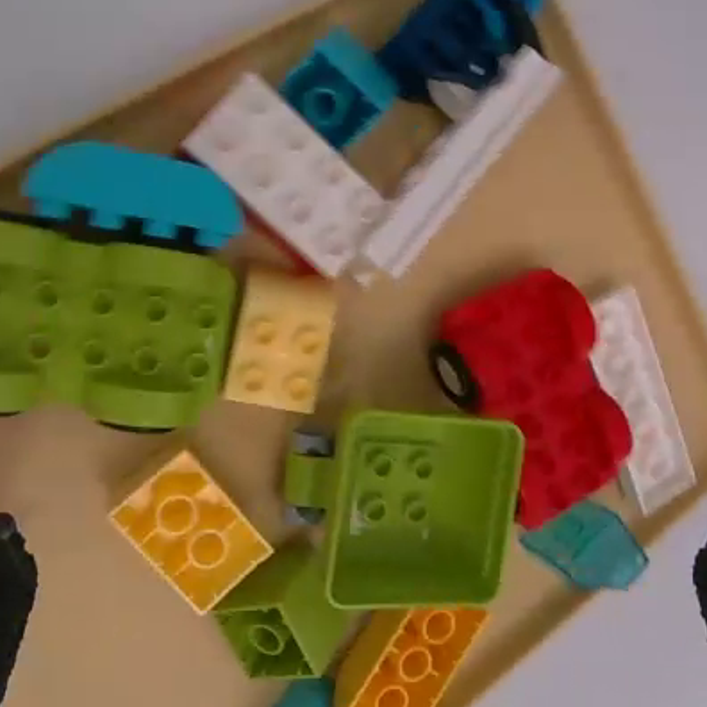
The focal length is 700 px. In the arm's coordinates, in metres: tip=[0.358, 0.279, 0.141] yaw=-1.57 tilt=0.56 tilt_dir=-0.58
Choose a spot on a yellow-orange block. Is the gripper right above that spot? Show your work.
Yellow-orange block: at (191, 531)
Where the gripper would land: (216, 407)
Error right in the image ≈ -0.009 m
Error up in the image ≈ -0.042 m
Image right, in the arm's axes = (cos(yaw), sin(yaw)) = (cos(-1.57), sin(-1.57)) = (0.001, -1.000)
Image up, in the arm's axes = (-sin(yaw), cos(yaw)) = (1.000, 0.001)
Move = error right × image right + error up × image up = -0.009 × (0.001, -1.000) + (-0.042) × (1.000, 0.001) = (-0.042, 0.009) m
Goal = tip + move = (0.358, 0.279) + (-0.042, 0.009) = (0.316, 0.288) m
Length of the move = √((-0.042)² + 0.009²) = 0.043 m
Lined up (within 0.02 m)? 0.043 ≥ 0.02, so no
